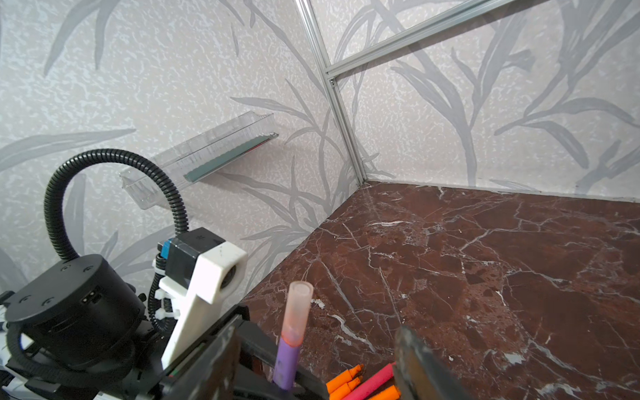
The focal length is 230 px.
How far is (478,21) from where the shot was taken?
48.4 centimetres

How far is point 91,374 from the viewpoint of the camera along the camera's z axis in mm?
182

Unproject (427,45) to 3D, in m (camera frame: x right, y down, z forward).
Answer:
(0.256, -0.346, 0.566)

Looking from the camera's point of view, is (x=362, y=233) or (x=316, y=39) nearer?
(x=362, y=233)

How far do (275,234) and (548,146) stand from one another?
0.719 metres

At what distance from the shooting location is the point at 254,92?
0.673 meters

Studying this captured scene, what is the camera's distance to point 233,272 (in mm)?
167

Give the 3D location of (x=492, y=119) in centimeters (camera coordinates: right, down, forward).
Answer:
(40.2, -17.6, 55.6)

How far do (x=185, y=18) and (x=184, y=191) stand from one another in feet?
1.268

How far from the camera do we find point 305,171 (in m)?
0.812

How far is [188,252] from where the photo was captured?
15.3 centimetres

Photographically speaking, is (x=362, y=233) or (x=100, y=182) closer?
(x=100, y=182)

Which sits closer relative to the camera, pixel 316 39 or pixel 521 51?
pixel 521 51

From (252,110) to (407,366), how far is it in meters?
0.703

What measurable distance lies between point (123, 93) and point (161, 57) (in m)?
0.113

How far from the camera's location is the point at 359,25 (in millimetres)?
651

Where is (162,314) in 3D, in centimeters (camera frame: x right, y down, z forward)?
(-13.0, 8.8, 18.8)

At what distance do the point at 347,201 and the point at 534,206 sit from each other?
492 millimetres

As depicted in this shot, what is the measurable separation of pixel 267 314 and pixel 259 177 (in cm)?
36.2

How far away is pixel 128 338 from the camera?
0.592 feet

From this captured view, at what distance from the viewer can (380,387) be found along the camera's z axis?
1.174 feet

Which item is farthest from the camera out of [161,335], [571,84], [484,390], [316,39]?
[316,39]

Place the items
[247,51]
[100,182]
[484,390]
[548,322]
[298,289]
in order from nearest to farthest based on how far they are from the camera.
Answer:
[298,289] < [484,390] < [548,322] < [100,182] < [247,51]
